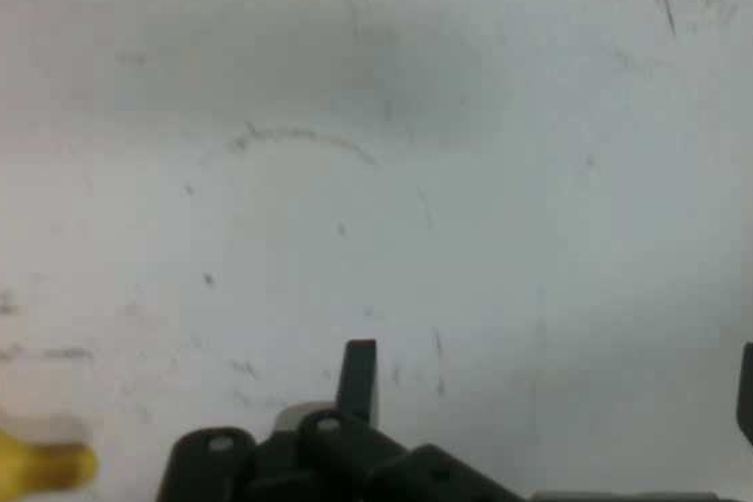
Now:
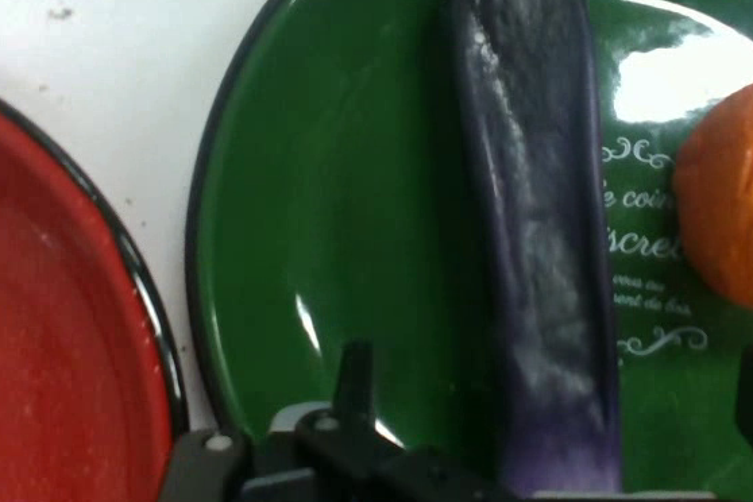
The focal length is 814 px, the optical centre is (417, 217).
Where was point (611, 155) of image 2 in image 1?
out of view
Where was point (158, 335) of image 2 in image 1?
out of view
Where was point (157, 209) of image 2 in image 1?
out of view
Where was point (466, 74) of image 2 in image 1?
out of view
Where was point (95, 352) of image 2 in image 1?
out of view
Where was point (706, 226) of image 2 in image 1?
out of view
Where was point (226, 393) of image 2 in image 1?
out of view
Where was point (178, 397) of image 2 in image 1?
out of view
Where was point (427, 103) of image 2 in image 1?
out of view
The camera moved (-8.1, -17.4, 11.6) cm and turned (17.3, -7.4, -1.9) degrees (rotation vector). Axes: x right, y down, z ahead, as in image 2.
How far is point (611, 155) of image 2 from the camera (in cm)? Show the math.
In image 1: out of view, so can't triangulate
Depth by eye ~ 24.1 cm
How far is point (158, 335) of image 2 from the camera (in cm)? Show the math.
In image 1: out of view, so can't triangulate
Depth by eye ~ 20.5 cm
